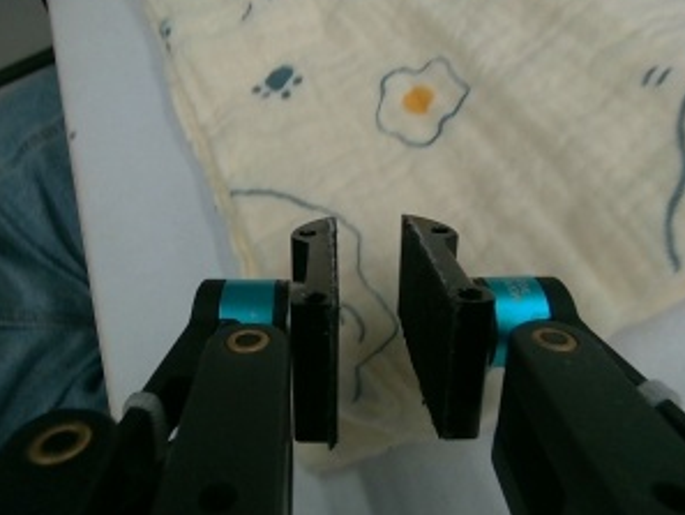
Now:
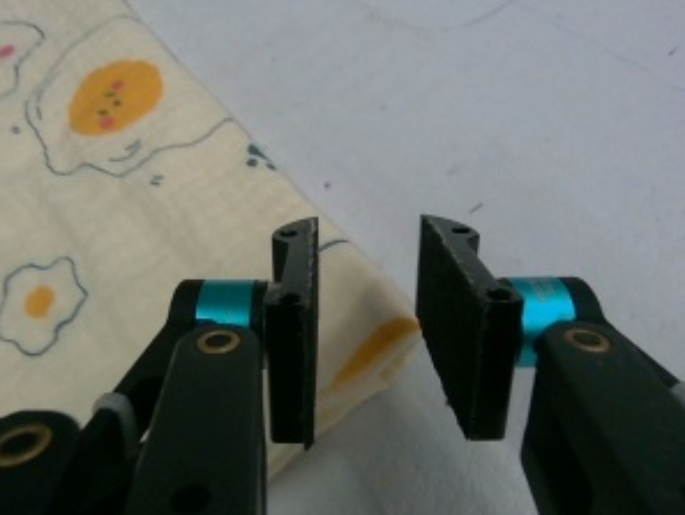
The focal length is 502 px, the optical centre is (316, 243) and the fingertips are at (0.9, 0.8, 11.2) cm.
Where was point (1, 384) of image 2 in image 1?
[393, 166]
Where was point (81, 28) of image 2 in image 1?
out of view
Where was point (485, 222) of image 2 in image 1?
out of view
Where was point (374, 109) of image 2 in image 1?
out of view
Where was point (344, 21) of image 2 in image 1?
out of view
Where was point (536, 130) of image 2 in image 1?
out of view
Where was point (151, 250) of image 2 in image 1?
[531, 37]
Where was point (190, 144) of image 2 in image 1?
out of view
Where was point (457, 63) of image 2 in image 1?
out of view
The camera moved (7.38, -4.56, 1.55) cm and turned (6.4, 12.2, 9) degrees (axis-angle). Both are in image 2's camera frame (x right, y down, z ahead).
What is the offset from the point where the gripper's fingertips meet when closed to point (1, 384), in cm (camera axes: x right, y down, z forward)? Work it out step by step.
In image 1: (393, 166)
Lens distortion: small
Corrected for the turn = (393, 166) rotated by (-6.4, -12.2, -9) degrees = (277, 220)
Disparity in x = 277 - 1 = 276 px
Pixels from centre = 277 - 316 = -39 px
Depth = (focal length * move right - pixels from centre * move ahead) / disparity = (502 * 7.38 - (-39) * 1.55) / 276 = (3704.76 - (-60.45)) / 276 = 3765.21 / 276 = 13.6 cm
Right of the camera = (x - centre x) * depth / focal length = (1 - 316) * 13.6 / 502 = -8.5 cm
Down from the camera = (y - centre y) * depth / focal length = (384 - 243) * 13.6 / 502 = 3.8 cm
From the fingertips = (right, down, depth) - fingertips = (-8.5, 3.8, 13.6) - (0.9, 0.8, 11.2) = (-9.4, 3.0, 2.4) cm
If I closed now, would that point be between the fingertips? no
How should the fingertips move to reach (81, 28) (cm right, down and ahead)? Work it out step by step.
In image 1: out of view, so can't triangulate
Estimated depth ≈ 21.5 cm
Right of the camera = (x - centre x) * depth / focal length = (81 - 316) * 21.5 / 502 = -10.1 cm
Down from the camera = (y - centre y) * depth / focal length = (28 - 243) * 21.5 / 502 = -9.2 cm
From the fingertips = (right, down, depth) - fingertips = (-10.1, -9.2, 21.5) - (0.9, 0.8, 11.2) = (-11.0, -10.0, 10.3) cm
If I closed now, would that point be between the fingertips? no
